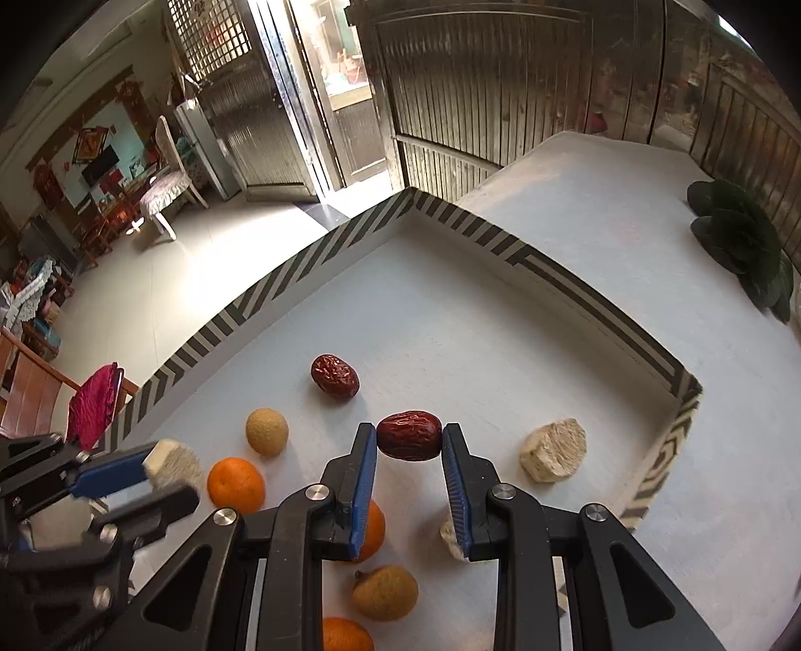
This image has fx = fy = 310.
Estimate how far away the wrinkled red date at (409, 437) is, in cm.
12.8
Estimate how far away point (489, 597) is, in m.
0.105
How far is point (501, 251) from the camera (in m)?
0.172
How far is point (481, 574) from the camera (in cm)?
11.1
